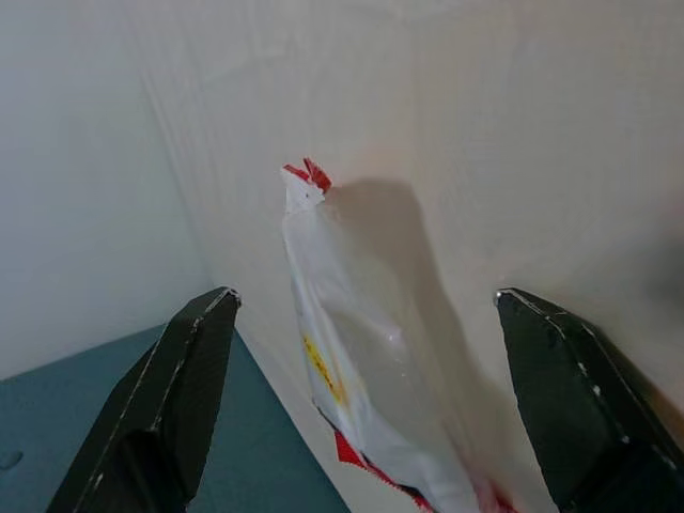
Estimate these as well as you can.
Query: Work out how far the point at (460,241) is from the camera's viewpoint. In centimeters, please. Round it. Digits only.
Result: 12
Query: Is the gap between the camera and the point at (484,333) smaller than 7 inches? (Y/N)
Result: Y
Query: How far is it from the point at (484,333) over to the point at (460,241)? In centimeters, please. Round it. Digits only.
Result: 3
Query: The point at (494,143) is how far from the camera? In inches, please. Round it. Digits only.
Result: 4
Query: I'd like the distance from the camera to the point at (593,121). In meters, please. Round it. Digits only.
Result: 0.07
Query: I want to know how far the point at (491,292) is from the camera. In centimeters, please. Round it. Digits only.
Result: 11
